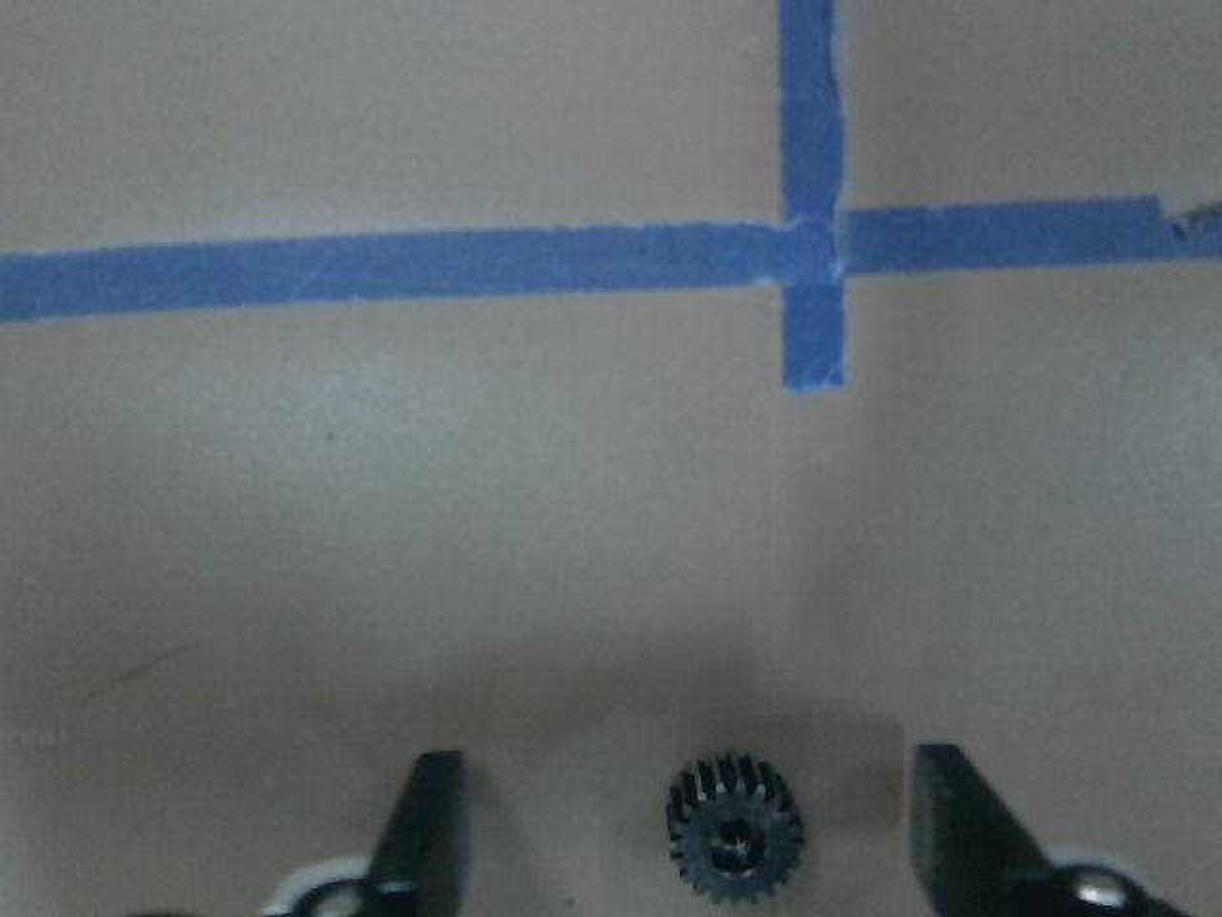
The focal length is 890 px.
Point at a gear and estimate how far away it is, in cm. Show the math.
Position in the image: (732, 812)
Edges: (669, 827), (800, 827)
Size in the image = 800 - 669 = 131 px
Real size ~ 2.1 cm
Distance = focal length * real size / size in the image = 890 * 2.1 / 131 = 14.3 cm
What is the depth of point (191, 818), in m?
0.151
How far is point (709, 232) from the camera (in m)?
0.137
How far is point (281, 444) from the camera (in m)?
0.141
